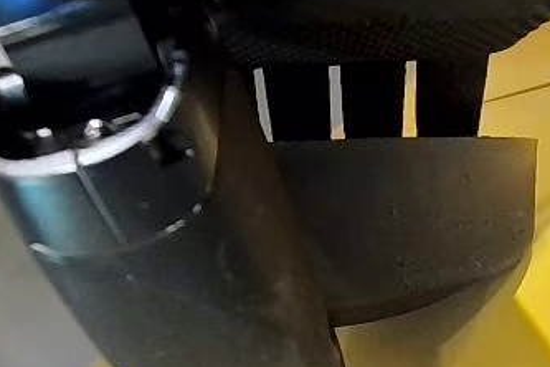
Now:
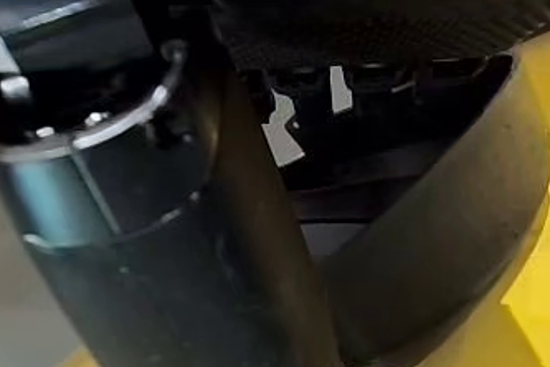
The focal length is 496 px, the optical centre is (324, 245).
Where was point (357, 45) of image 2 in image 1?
on the gripper
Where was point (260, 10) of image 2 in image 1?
on the gripper
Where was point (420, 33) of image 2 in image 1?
on the gripper
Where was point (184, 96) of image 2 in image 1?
on the gripper
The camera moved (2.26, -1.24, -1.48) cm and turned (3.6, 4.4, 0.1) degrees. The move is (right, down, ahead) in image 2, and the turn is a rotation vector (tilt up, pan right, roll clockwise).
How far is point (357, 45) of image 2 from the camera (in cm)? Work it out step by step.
In image 1: it moves with the camera, so can't triangulate
Estimated depth ≈ 6.6 cm
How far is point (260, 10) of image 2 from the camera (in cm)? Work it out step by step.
In image 1: it moves with the camera, so can't triangulate
Estimated depth ≈ 5.8 cm
